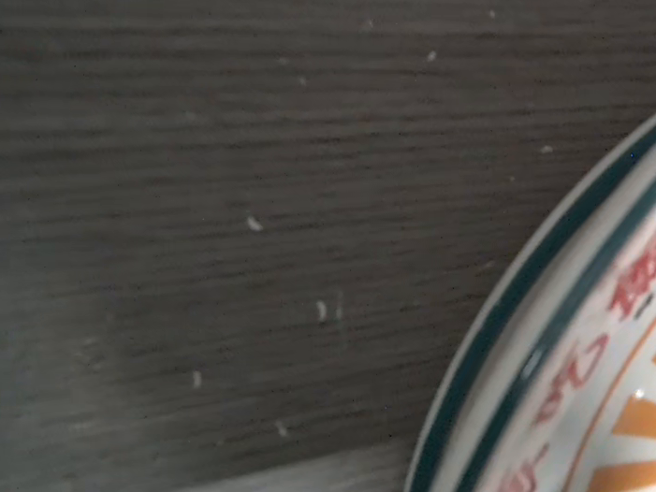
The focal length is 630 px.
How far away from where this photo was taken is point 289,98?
0.320ft

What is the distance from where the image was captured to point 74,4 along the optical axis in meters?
0.092

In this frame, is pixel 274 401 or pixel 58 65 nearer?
pixel 58 65

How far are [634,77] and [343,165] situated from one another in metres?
0.053

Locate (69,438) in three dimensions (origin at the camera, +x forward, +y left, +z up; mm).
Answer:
(113, 36, -28)

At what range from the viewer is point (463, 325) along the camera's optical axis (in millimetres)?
115

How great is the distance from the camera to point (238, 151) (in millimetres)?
100

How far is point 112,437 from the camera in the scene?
0.374 feet

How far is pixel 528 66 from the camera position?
0.098 metres

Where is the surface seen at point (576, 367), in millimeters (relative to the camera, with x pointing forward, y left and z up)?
(80, -33, -15)

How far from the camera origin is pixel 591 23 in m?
0.097

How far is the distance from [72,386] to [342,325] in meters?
0.039

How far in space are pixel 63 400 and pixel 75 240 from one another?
24 millimetres

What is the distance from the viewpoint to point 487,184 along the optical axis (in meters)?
0.105

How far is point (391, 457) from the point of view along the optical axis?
12.2 cm

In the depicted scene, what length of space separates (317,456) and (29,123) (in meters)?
0.065

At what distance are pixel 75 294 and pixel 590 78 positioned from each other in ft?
0.276

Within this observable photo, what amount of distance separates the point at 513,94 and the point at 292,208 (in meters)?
0.039

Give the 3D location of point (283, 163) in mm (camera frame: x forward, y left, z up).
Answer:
(101, 5, 11)
